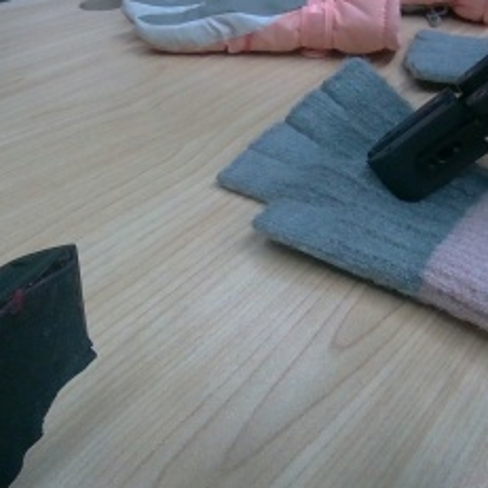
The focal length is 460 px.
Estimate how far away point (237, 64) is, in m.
0.317
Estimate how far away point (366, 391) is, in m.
0.136
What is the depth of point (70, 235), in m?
0.189
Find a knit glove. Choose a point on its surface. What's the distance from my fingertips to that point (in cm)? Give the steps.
Where the fingertips would meet: at (301, 280), depth ≈ 11.4 cm
Knit glove: at (233, 24), depth ≈ 30.9 cm
Ahead = object depth − fingertip depth = 30.9 − 11.4 = 19.5 cm
Right of the fingertips ≈ -2.9 cm
Down from the fingertips ≈ -16.0 cm
Total distance = √(ahead² + right² + down²) = √(19.5² + (-2.9)² + (-16.0)²) = 25.4 cm
